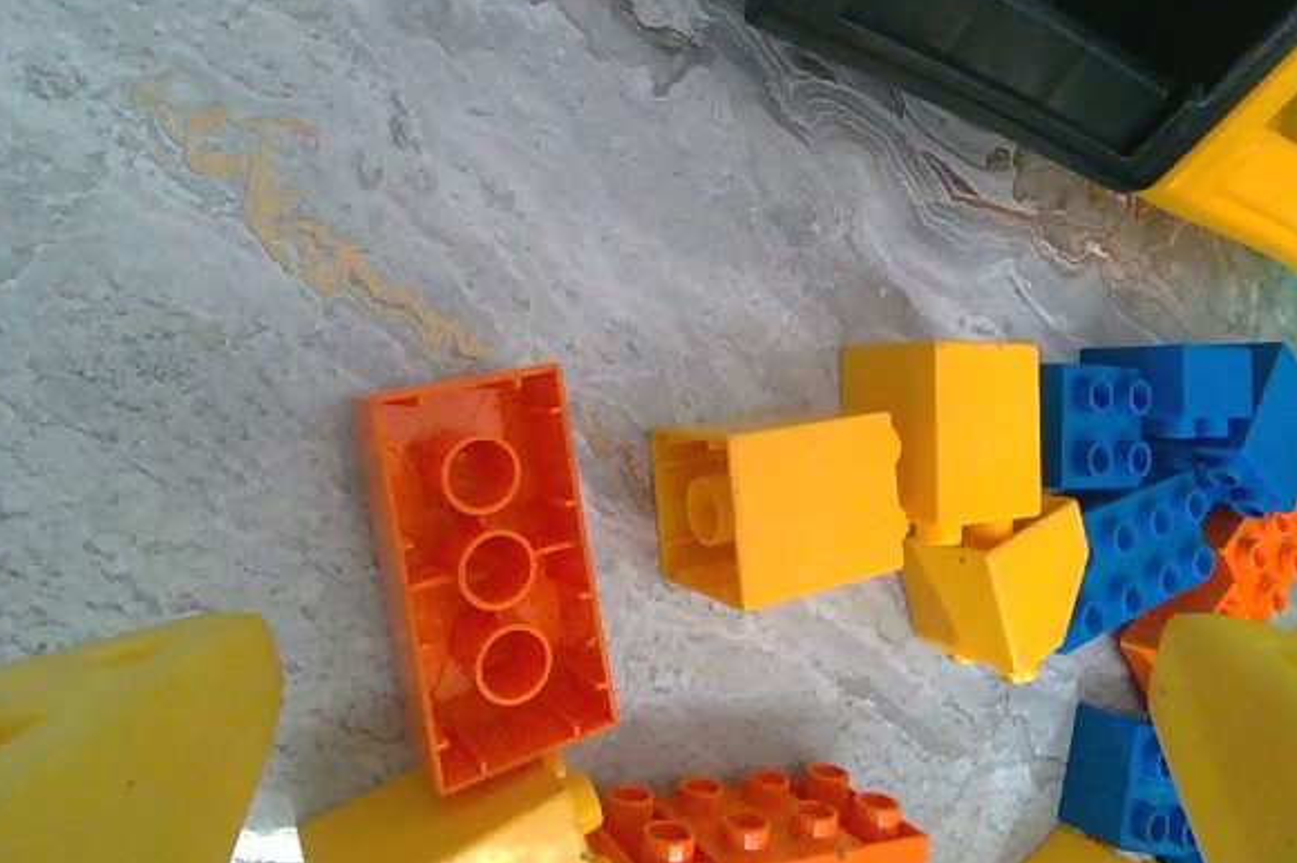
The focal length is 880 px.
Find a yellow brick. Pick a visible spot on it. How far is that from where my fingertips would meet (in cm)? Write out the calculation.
Where the fingertips would meet: pixel (714, 664), depth ~ 9.3 cm
Yellow brick: pixel (962, 401), depth ~ 18.4 cm
Ahead = object depth - fingertip depth = 18.4 - 9.3 = 9.1 cm
Right of the fingertips ~ 5.3 cm
Down from the fingertips ~ -2.1 cm
Straight-line distance = sqrt(ahead**2 + right**2 + down**2) = sqrt(9.1**2 + 5.3**2 + (-2.1)**2) = 10.7 cm
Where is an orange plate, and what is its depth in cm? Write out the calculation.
Location: (470, 468)
Opposite edges: (456, 384), (519, 763)
Apparent size = sqrt((519 - 456)**2 + (763 - 384)**2) = 384 px
True size ~ 6.3 cm
Depth = focal length * true size / apparent size = 880 * 6.3 / 384 = 14.4 cm
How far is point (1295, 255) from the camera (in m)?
0.26
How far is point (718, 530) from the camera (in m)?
0.17
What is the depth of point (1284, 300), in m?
0.31
